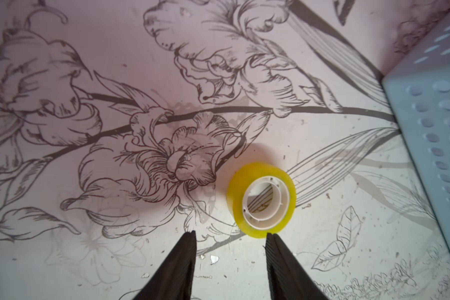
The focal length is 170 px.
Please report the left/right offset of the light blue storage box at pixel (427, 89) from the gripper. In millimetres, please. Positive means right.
144
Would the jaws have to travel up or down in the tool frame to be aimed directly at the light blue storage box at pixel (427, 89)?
up
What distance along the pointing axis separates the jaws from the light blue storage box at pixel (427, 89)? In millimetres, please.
66
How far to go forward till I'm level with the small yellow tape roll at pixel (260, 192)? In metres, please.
0.041
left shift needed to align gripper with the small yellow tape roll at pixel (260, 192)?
No
